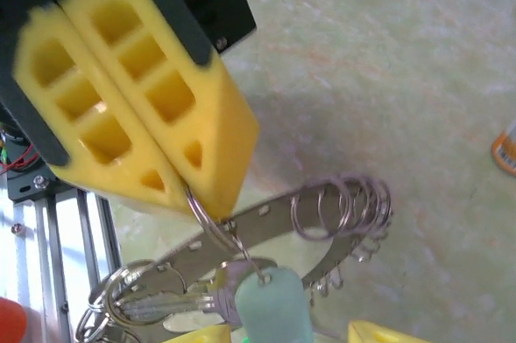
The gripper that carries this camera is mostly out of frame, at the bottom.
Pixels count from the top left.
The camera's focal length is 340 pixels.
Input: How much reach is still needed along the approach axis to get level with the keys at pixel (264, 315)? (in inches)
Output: 0.4 inches
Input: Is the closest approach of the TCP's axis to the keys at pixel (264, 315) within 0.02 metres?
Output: Yes
